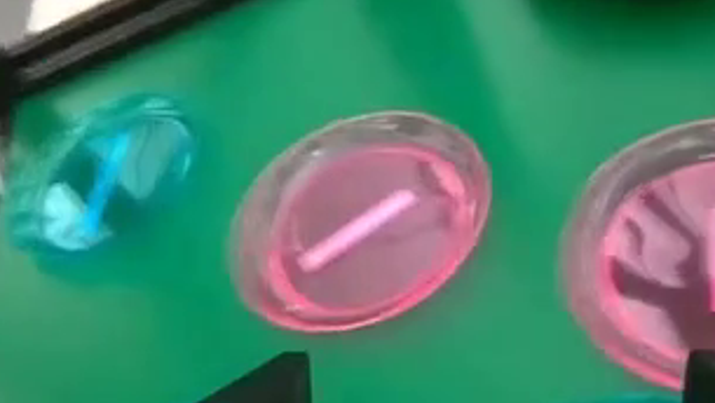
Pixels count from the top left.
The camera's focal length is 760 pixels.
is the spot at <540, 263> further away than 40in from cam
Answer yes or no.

No.

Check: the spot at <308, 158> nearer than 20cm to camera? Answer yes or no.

No.

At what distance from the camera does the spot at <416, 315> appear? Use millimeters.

Roughly 406mm.

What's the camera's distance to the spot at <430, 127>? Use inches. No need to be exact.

Roughly 19in.

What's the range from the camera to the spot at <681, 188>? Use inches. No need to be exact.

Roughly 15in.

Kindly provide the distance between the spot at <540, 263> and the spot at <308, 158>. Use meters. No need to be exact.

Roughly 0.18m.

